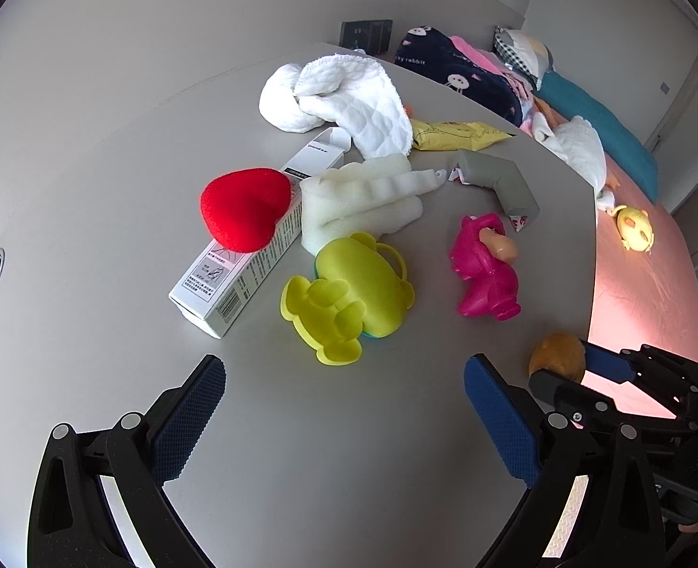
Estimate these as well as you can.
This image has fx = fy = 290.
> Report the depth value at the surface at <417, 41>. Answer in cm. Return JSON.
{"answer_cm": 45.1}
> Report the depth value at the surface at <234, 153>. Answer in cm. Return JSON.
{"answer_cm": 21.1}
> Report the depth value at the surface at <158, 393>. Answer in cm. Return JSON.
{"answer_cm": 12.4}
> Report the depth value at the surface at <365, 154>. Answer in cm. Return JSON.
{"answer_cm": 21.2}
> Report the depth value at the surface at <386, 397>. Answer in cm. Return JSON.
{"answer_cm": 14.3}
